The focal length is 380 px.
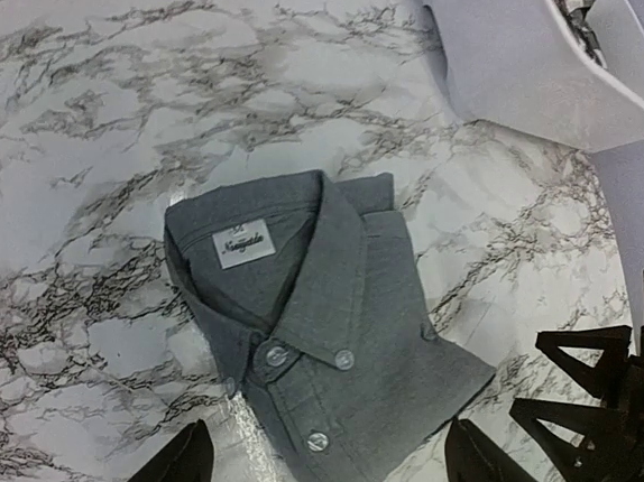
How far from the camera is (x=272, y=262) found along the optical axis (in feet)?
0.71

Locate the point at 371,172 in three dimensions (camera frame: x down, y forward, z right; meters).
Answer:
(-0.060, 0.324, 0.043)

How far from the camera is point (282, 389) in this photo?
0.20m

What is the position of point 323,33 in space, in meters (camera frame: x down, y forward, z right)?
(-0.205, 0.335, 0.001)

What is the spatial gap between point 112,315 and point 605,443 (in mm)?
324

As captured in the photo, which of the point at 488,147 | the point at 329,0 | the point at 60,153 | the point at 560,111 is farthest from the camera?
the point at 488,147

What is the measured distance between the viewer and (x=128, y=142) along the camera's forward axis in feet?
0.83

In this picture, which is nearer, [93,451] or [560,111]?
[93,451]

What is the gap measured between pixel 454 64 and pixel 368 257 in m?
0.24

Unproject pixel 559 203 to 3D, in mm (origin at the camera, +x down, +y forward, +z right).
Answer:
(-50, 427, 309)

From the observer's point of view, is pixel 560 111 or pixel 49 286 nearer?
pixel 49 286

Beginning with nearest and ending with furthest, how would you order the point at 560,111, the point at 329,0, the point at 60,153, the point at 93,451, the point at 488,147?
the point at 93,451, the point at 60,153, the point at 560,111, the point at 329,0, the point at 488,147

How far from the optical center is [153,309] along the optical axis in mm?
240

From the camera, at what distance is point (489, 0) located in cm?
28.3

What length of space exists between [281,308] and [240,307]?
0.90 inches

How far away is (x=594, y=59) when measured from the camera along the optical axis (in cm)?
33.6

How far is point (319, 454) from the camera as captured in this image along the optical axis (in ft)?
0.67

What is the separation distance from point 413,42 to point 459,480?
41.9 centimetres

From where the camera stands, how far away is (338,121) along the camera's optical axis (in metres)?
0.32

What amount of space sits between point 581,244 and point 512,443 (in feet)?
0.92

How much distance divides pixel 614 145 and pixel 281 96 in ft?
1.49

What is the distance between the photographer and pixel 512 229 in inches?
14.94

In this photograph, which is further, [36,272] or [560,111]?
[560,111]
